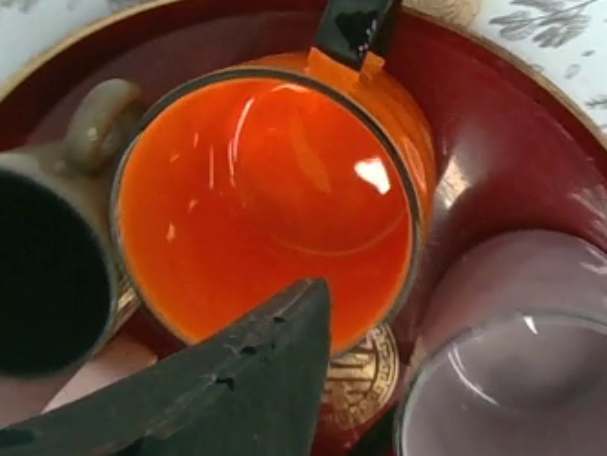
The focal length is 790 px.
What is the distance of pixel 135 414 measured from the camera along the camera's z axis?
9.0cm

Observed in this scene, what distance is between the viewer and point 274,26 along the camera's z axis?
0.955 feet

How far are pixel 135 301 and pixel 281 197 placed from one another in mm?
75

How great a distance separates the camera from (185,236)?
0.843 feet

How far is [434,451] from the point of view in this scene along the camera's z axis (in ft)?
0.82

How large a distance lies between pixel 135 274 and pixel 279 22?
0.353ft

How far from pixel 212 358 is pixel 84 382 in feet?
0.51

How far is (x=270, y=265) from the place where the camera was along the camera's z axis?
0.951 feet

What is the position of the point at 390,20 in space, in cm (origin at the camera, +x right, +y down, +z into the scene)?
(2.7, -6.4, 24.1)

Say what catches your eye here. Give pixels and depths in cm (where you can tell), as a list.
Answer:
- round gold emblem (356,371)
- dark cup (2,272): 26.3 cm
- orange mug (265,201): 30.7 cm
- red tray (520,146): 28.5 cm
- greyish-mauve mug (529,420): 30.4 cm

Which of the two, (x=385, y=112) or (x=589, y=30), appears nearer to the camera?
(x=385, y=112)

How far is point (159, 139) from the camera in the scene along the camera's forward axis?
0.23 meters

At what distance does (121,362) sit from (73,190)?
59 millimetres

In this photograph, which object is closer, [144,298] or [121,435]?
[121,435]

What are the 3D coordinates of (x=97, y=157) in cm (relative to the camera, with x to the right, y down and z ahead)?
(-5.7, -2.0, 24.4)

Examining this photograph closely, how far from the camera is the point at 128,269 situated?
0.24 meters

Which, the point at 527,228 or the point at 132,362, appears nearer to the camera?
the point at 132,362

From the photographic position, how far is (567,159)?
0.920 ft
